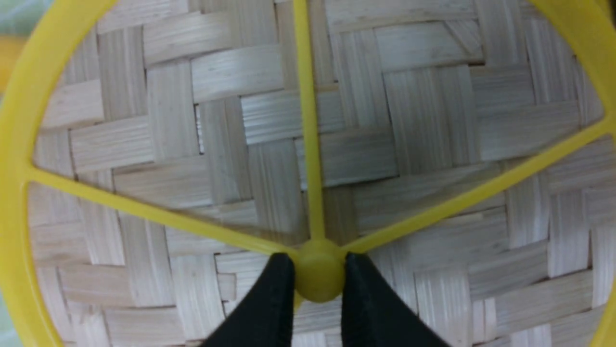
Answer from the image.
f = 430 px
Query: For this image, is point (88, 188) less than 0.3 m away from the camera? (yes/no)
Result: yes
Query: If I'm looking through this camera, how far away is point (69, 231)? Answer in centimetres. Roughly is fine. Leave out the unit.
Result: 13
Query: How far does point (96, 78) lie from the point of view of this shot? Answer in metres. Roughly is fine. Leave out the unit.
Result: 0.13
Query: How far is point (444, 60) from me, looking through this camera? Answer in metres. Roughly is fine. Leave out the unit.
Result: 0.12
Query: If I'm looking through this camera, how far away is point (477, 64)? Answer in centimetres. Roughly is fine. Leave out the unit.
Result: 12
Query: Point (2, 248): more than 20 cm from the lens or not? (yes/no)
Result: no
